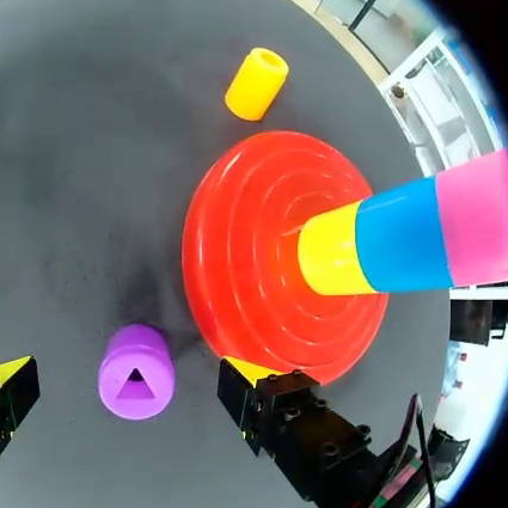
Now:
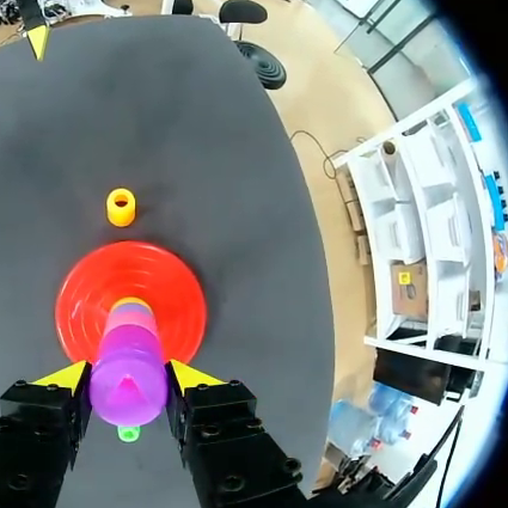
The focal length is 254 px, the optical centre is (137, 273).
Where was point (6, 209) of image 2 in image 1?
[37, 114]
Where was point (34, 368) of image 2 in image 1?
hidden
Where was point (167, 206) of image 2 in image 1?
[293, 95]
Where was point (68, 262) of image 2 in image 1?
[180, 169]
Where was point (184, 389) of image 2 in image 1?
on the gripper
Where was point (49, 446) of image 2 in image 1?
on the gripper
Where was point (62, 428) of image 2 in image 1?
on the gripper
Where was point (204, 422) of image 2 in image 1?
on the gripper
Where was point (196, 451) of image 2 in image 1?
on the gripper
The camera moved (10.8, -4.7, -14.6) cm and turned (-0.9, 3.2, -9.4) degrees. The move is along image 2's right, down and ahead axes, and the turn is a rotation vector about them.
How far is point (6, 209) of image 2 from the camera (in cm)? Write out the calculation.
Match in image 1: (37, 114)
Lens distortion: too large to triangulate
Depth by eye: about 28.9 cm
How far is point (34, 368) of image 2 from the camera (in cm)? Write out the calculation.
Match in image 1: hidden, so can't triangulate
Depth by eye: about 28.4 cm
